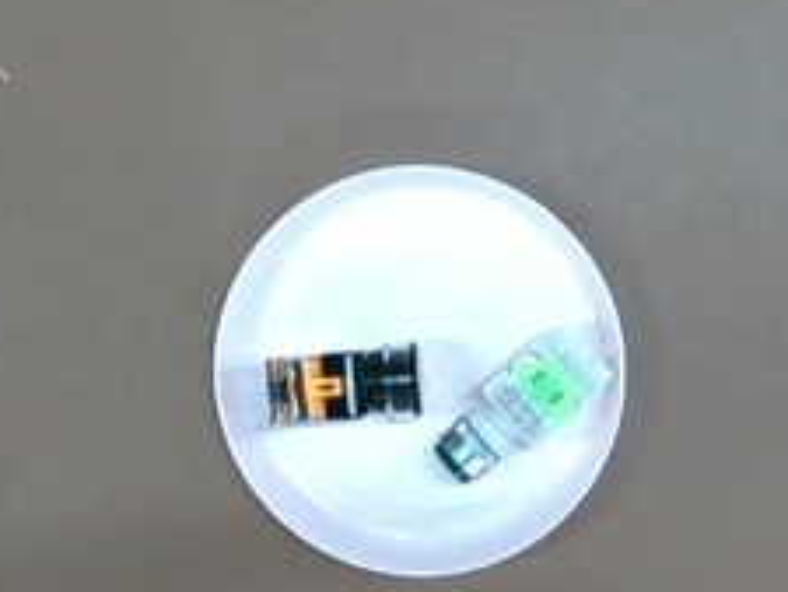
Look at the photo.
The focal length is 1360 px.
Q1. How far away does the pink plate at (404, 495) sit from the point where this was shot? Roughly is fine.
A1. Somewhere near 62 centimetres.

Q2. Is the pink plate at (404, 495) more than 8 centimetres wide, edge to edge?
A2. Yep.

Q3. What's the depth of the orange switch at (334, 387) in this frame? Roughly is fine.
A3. I'd say 60 centimetres.

